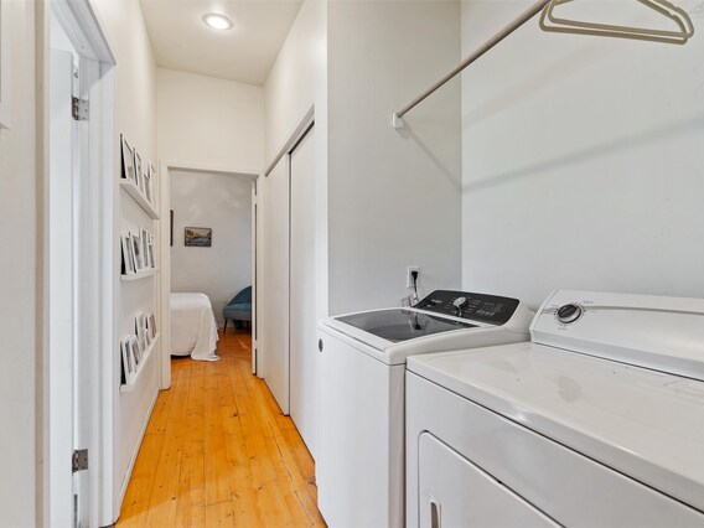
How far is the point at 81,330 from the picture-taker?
4.90ft

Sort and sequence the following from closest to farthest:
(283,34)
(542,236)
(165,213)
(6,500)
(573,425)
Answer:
(573,425)
(6,500)
(542,236)
(283,34)
(165,213)

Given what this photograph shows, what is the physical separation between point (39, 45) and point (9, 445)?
930 millimetres

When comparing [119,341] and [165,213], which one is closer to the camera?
[119,341]

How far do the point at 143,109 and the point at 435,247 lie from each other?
6.88 ft

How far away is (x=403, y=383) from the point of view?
1011 mm

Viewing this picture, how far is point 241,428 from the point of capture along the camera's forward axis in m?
2.50

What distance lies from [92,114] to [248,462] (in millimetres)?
1891

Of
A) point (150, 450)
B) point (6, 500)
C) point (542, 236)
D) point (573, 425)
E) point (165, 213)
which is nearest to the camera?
point (573, 425)

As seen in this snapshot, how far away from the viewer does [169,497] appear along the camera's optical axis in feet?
5.82

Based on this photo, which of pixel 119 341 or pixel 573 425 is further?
pixel 119 341

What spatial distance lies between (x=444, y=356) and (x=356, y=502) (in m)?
0.62

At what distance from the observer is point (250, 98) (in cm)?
348

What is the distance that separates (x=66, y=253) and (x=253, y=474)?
141 cm

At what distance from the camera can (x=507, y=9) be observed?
1601 mm

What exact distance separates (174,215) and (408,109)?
18.5 feet

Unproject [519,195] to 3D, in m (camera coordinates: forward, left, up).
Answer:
(1.58, -0.73, 0.30)

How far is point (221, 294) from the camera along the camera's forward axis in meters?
6.45

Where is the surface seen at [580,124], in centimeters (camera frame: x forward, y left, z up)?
(132, -83, 51)

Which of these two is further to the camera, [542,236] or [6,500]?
[542,236]

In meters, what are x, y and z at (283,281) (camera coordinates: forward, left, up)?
(2.80, 0.52, -0.14)

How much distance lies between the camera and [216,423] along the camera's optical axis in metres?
2.58

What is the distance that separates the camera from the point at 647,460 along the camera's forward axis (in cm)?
46
